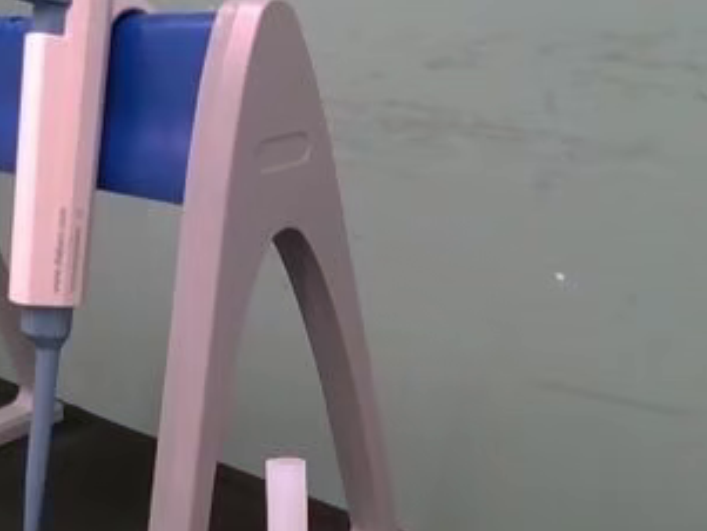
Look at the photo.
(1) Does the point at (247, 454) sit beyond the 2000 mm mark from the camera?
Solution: nope
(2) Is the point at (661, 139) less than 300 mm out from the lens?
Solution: nope
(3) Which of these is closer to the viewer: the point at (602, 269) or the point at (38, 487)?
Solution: the point at (38, 487)
